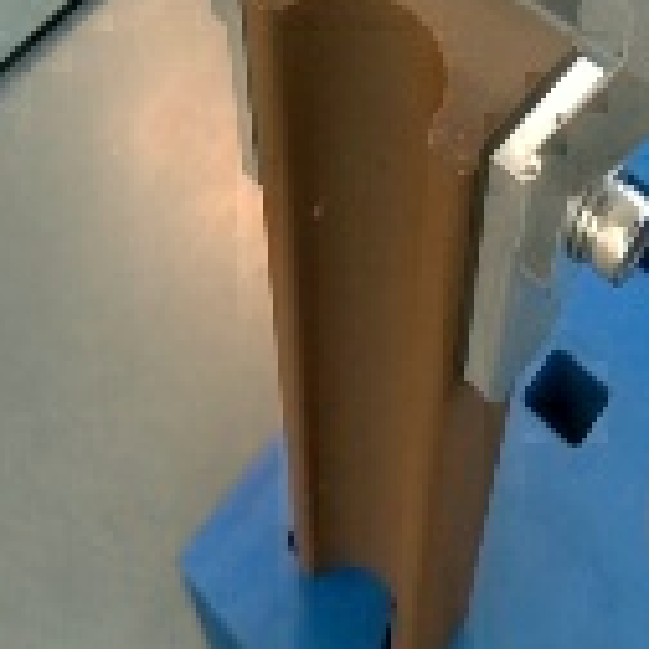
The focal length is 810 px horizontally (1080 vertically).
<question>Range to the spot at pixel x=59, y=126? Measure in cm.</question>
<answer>around 41.5 cm</answer>
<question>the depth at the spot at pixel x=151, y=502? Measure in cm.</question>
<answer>around 31.7 cm</answer>
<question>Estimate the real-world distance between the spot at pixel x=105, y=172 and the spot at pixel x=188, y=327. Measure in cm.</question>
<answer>around 8.6 cm</answer>
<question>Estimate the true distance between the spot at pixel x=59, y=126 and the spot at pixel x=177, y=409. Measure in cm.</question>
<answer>around 14.8 cm</answer>
